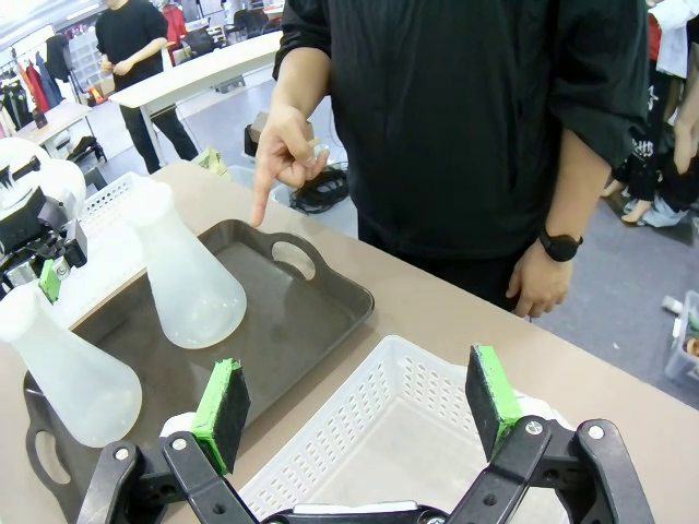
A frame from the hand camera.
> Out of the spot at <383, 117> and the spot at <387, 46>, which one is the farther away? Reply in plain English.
Of the spot at <383, 117> and the spot at <387, 46>, the camera is farther from the spot at <383, 117>.
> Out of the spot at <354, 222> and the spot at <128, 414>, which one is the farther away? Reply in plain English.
Of the spot at <354, 222> and the spot at <128, 414>, the camera is farther from the spot at <354, 222>.
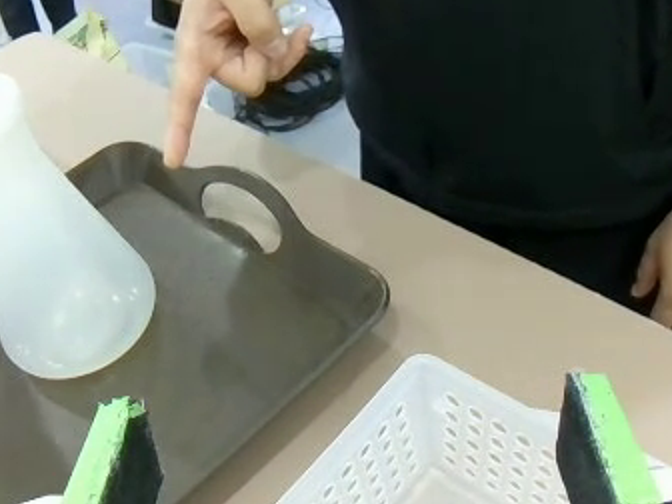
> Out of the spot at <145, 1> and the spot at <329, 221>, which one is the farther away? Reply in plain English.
Of the spot at <145, 1> and the spot at <329, 221>, the camera is farther from the spot at <145, 1>.
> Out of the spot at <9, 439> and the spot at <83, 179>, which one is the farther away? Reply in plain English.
Of the spot at <9, 439> and the spot at <83, 179>, the camera is farther from the spot at <83, 179>.
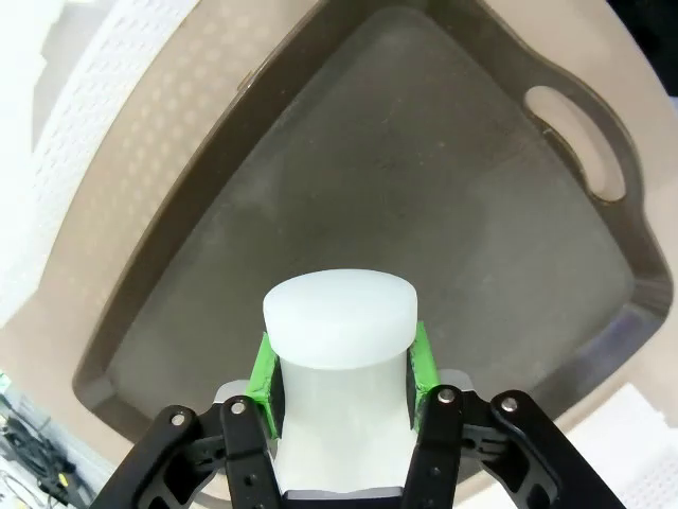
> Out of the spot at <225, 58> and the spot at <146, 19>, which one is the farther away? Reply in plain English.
Of the spot at <225, 58> and the spot at <146, 19>, the camera is farther from the spot at <225, 58>.
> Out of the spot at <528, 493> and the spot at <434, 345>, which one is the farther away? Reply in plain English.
Of the spot at <528, 493> and the spot at <434, 345>, the camera is farther from the spot at <434, 345>.
